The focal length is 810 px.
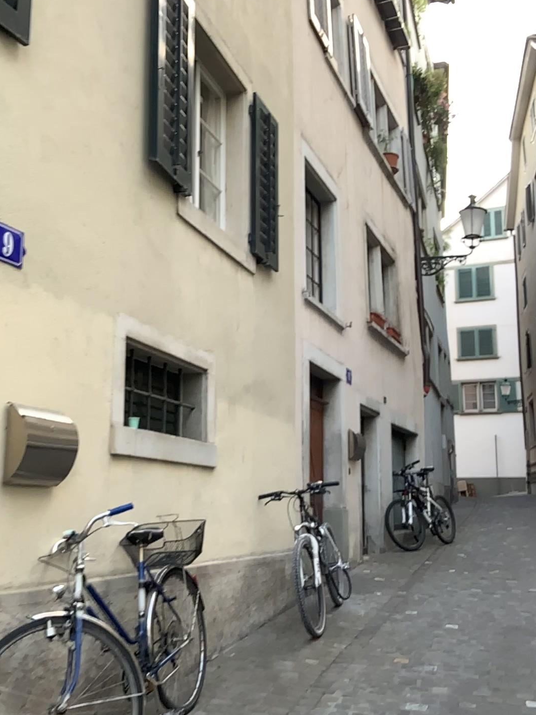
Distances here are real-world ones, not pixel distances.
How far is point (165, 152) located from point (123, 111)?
0.44 meters

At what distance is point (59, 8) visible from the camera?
12.8ft

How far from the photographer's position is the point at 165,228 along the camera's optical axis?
192 inches

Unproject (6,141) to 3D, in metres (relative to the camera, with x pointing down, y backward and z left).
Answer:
(-0.91, -3.42, 1.10)

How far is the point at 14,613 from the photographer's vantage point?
3.27m

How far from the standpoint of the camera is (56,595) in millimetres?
3433

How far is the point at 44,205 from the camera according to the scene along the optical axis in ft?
12.0

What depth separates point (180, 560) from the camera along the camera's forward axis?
4364 millimetres

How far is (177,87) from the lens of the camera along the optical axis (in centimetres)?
492

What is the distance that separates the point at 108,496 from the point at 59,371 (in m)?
0.73

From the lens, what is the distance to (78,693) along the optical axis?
11.9 ft

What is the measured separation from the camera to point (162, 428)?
188 inches

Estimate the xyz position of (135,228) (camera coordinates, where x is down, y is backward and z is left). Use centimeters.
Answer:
(-72, -450, 74)

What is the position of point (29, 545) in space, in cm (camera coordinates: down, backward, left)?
(79, -341, 101)
